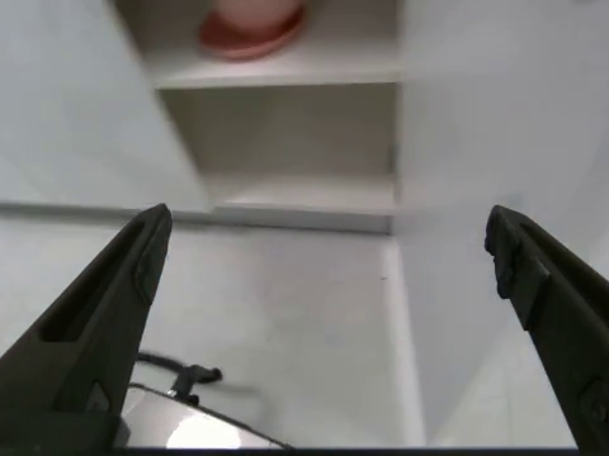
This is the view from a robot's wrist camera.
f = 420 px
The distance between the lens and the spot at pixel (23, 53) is 591 mm.
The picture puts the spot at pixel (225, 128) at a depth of 938 mm.
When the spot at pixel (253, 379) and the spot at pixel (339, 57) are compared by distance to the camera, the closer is the spot at pixel (339, 57).
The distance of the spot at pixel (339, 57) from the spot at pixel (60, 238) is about 830 mm.
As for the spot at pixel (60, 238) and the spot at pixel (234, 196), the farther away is the spot at pixel (60, 238).
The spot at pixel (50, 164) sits 806 mm from the camera.
